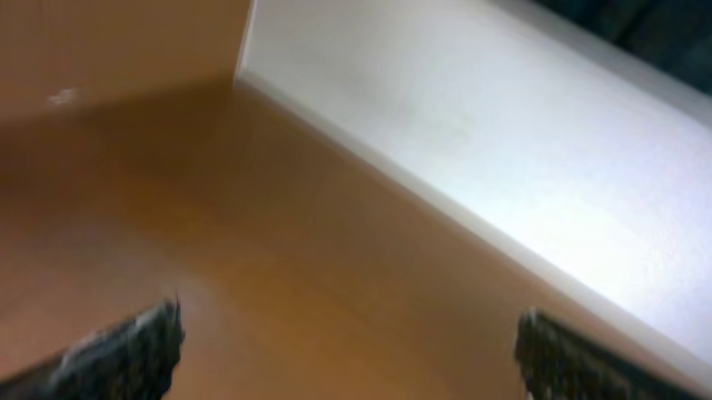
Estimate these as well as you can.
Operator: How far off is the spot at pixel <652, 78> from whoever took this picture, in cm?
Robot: 60.3cm
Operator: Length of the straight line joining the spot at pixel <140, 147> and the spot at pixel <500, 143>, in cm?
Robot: 64.0cm
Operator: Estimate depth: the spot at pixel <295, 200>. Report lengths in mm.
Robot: 621mm
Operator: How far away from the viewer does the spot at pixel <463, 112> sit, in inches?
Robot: 28.3in
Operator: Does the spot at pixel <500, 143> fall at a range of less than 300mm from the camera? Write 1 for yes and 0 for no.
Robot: 0
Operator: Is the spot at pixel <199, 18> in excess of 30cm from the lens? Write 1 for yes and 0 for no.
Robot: 1
